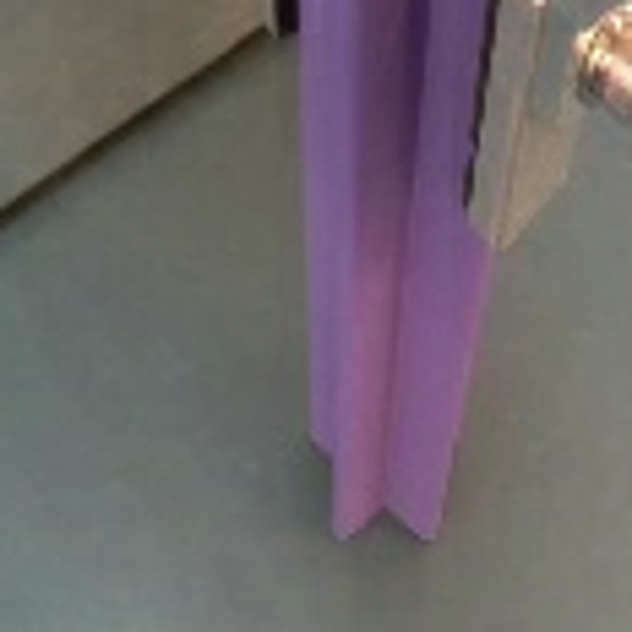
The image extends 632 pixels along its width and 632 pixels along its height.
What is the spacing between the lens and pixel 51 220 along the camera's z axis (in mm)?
287

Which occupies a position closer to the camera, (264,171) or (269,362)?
(269,362)

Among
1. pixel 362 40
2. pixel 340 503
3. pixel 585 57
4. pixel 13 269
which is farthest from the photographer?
pixel 13 269

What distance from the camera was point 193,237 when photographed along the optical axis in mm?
283

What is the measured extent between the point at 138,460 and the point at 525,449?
0.112m

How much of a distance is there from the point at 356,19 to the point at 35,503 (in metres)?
0.163

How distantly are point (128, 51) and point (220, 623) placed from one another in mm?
151

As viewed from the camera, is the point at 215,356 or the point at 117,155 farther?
the point at 117,155

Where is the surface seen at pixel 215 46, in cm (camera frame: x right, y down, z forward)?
(-3.7, -7.4, 31.1)

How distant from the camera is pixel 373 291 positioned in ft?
0.558

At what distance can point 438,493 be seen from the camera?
0.216m

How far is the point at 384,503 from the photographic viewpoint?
0.769ft

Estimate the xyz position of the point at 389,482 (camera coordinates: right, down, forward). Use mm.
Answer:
(19, 32, 225)

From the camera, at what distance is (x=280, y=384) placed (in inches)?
10.18

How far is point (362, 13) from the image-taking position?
0.406ft

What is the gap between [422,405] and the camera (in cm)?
19.5

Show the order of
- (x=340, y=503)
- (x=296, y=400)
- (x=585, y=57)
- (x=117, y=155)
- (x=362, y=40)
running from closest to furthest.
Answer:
(x=585, y=57) → (x=362, y=40) → (x=340, y=503) → (x=296, y=400) → (x=117, y=155)

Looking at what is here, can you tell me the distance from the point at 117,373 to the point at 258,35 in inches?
4.71

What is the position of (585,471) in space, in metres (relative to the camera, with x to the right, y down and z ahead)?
(0.078, 0.033, 0.245)

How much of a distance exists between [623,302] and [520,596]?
3.32 inches

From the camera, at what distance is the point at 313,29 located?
144 millimetres

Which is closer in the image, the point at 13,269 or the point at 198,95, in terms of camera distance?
the point at 13,269

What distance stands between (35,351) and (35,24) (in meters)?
0.081
